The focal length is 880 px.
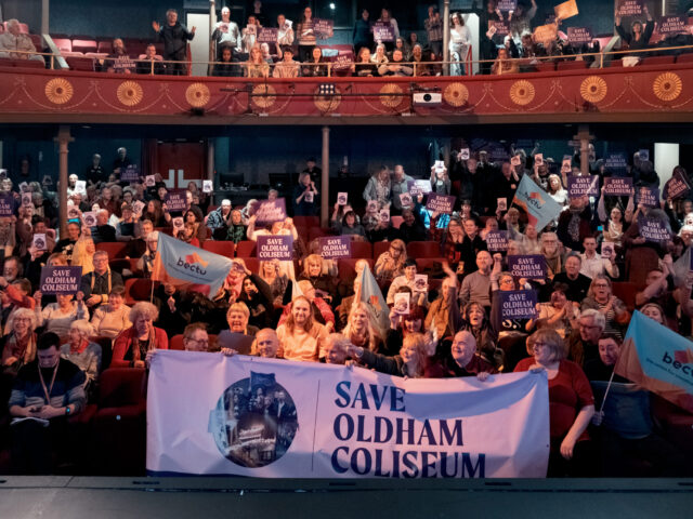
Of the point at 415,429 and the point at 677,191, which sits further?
the point at 677,191

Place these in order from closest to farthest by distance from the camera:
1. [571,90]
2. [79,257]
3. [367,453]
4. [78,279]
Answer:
[367,453] < [78,279] < [79,257] < [571,90]

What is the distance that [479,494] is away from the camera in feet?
15.4

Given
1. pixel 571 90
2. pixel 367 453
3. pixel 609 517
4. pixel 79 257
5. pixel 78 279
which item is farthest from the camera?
pixel 571 90

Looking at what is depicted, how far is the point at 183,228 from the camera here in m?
12.8

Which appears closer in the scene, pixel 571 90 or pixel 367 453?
pixel 367 453

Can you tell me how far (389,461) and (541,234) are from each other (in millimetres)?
6802

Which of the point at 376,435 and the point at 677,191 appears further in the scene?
the point at 677,191

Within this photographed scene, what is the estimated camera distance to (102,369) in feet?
25.5

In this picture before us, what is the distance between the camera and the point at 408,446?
600cm

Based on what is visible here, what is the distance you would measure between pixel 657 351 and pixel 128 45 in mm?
20060

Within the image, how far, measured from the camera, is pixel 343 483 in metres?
4.86

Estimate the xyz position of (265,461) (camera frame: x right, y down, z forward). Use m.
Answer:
(-0.55, 1.38, 5.98)

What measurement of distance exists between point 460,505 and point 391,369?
7.24ft

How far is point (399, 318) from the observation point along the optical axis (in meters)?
8.68

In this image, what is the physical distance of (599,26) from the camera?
25009 millimetres

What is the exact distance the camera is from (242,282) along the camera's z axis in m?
9.62

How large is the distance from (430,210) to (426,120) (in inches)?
156

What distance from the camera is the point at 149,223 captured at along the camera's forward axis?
12568 millimetres

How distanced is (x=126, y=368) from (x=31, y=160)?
17.3 meters

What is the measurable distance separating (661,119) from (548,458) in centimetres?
1170

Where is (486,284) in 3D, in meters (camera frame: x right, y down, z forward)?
(1.66, 0.30, 10.38)

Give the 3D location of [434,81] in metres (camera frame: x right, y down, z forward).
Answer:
(1.76, -3.56, 17.50)
